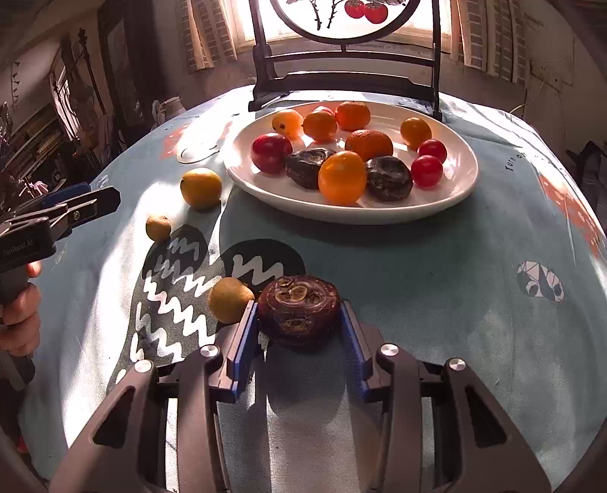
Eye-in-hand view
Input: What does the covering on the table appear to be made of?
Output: Patterned fabric
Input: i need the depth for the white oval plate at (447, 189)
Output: Approximately 0.172 m.
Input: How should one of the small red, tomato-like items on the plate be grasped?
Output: Gently, to avoid crushing it
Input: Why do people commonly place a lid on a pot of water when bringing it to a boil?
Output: A lid traps heat, so the water boils sooner.
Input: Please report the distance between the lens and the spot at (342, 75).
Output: Approximately 0.351 m.
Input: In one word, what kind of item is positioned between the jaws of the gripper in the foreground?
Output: Fruit
